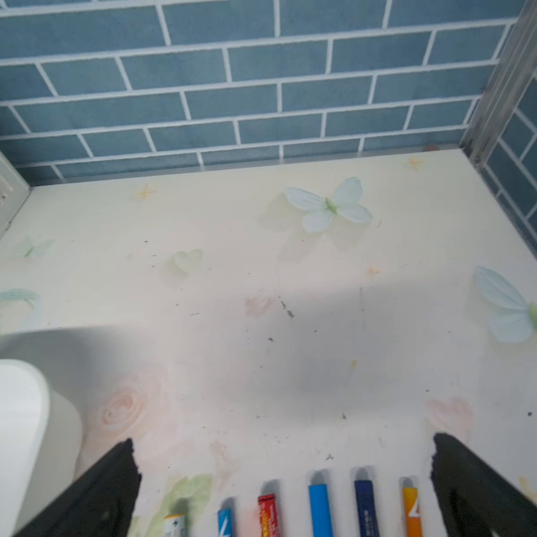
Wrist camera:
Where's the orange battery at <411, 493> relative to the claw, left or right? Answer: right
